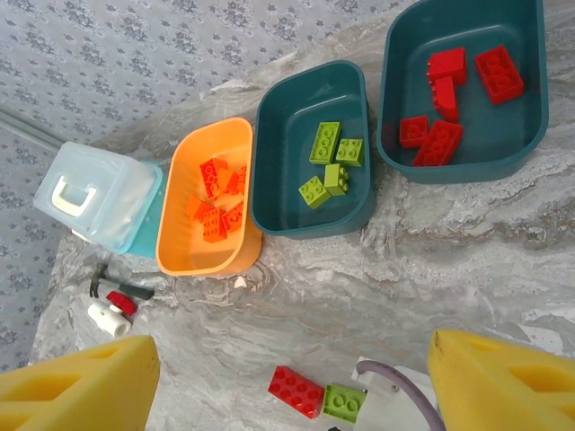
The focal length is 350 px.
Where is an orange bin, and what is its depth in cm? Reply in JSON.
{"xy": [182, 250], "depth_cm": 56.8}
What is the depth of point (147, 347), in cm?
8.8
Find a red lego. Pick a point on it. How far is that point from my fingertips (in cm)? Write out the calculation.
Where the fingertips would meet: pixel (292, 348), depth ≈ 9.3 cm
Red lego: pixel (292, 388), depth ≈ 40.4 cm
Ahead = object depth - fingertip depth = 40.4 - 9.3 = 31.1 cm
Right of the fingertips ≈ 0.3 cm
Down from the fingertips ≈ 16.4 cm
Straight-line distance = √(ahead² + right² + down²) = √(31.1² + 0.3² + 16.4²) = 35.2 cm
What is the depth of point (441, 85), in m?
0.42
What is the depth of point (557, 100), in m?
0.39
